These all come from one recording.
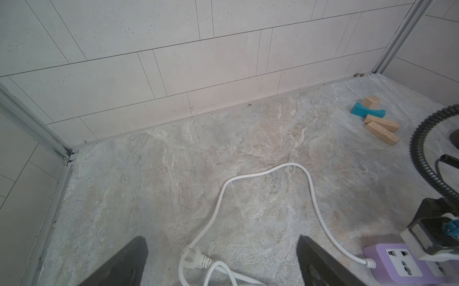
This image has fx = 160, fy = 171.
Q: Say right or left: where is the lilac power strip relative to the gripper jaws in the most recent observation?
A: right
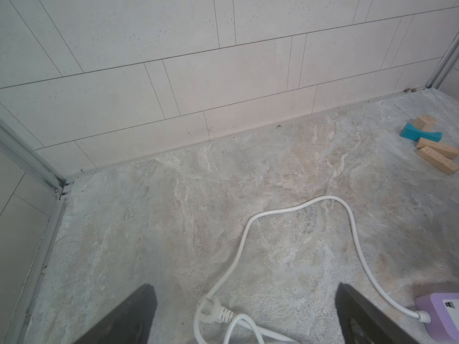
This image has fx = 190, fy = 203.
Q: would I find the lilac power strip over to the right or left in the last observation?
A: right
